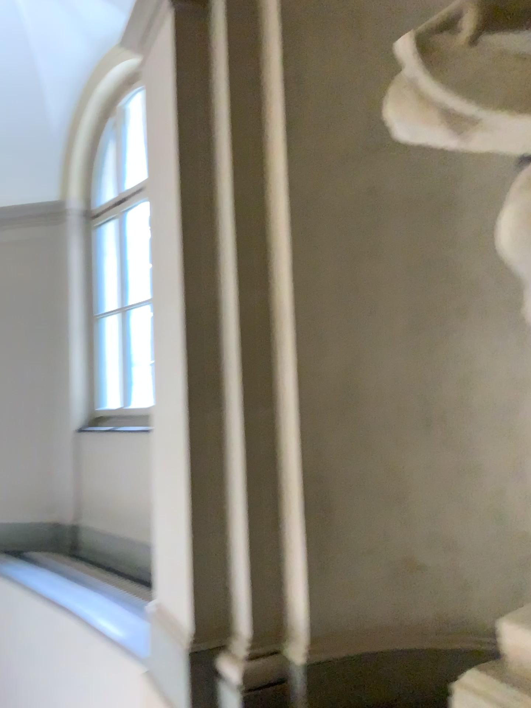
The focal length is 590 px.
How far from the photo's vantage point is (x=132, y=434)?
4.70 metres

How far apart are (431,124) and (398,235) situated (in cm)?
112

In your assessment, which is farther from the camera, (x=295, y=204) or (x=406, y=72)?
(x=295, y=204)

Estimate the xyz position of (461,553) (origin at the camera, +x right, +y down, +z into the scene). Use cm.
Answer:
(78, 80, 236)

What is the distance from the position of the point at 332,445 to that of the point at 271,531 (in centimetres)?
44

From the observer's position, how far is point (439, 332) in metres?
2.44

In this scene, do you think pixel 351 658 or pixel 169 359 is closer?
pixel 351 658

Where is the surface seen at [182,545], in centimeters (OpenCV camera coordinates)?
(-35, 81, 248)

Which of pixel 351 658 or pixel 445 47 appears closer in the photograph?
pixel 445 47

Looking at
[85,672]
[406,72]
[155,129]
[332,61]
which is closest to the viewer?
[406,72]

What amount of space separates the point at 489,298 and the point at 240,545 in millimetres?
1427

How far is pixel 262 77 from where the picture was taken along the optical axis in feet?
8.47

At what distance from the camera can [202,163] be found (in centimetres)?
264

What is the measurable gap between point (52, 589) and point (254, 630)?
7.82ft

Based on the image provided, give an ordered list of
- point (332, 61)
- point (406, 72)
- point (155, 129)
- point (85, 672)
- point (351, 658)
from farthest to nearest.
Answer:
point (85, 672)
point (155, 129)
point (332, 61)
point (351, 658)
point (406, 72)

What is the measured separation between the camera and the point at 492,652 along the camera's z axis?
227 cm

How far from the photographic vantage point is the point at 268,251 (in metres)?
2.56

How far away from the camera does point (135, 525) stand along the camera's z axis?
4.60 meters

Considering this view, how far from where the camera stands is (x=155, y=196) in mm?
2664

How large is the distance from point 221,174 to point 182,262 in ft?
1.36

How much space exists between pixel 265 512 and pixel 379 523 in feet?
1.52

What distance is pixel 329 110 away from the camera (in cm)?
253

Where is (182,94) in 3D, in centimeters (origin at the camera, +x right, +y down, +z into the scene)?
(-38, -116, 266)
